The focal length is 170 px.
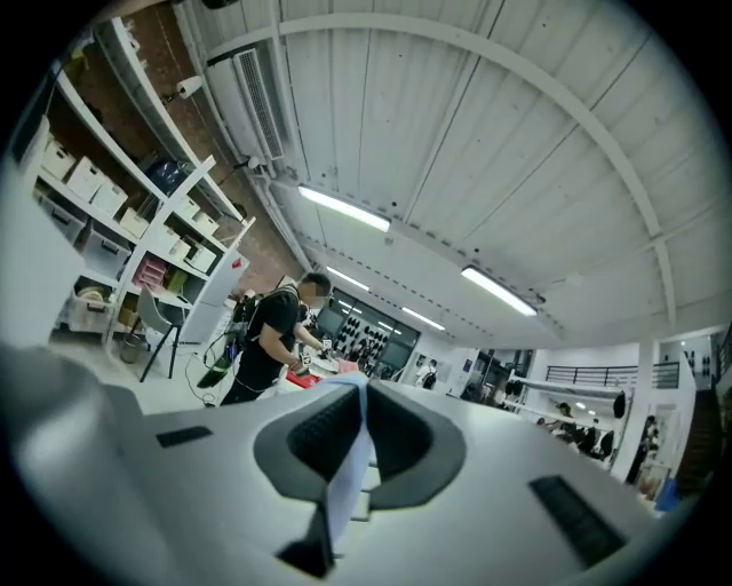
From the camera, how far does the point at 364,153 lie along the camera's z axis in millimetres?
1463

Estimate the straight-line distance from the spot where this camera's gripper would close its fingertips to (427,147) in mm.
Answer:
1747

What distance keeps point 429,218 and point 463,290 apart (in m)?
1.58

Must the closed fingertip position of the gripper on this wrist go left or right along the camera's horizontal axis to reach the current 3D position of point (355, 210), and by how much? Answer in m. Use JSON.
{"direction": "left", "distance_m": 0.157}

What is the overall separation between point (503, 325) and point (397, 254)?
274.3 centimetres

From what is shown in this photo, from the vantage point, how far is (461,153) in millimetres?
1055

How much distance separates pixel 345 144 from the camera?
1430 millimetres

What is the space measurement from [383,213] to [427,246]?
0.74m

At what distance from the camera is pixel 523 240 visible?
4.563 ft

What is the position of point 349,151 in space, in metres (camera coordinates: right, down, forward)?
(-0.218, -1.522, 1.499)

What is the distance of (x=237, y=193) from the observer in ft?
6.87

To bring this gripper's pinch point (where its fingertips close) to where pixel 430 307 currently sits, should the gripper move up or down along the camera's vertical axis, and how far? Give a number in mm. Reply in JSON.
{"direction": "down", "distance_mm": 242}

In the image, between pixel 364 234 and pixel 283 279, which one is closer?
pixel 364 234

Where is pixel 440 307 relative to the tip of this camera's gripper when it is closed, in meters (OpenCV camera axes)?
(1.724, 0.230, 3.880)

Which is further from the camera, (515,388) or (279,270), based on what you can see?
(279,270)

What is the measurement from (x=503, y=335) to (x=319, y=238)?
503.5 centimetres

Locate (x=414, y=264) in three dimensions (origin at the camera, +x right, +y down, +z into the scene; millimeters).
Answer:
(784, -540, 2944)

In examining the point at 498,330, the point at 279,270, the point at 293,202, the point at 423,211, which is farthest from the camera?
the point at 279,270

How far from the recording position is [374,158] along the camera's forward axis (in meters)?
1.47

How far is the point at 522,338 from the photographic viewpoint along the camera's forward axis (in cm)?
297.1

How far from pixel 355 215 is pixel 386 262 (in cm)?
162.9

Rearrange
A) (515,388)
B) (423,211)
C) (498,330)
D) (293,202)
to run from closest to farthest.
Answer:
(423,211) → (515,388) → (293,202) → (498,330)

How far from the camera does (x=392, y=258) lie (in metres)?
3.11

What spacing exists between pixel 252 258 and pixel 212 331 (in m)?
1.66

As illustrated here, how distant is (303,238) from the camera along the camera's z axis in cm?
409.2

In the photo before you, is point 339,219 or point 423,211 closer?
point 423,211

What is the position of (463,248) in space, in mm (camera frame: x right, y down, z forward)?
(1198, -598, 2002)
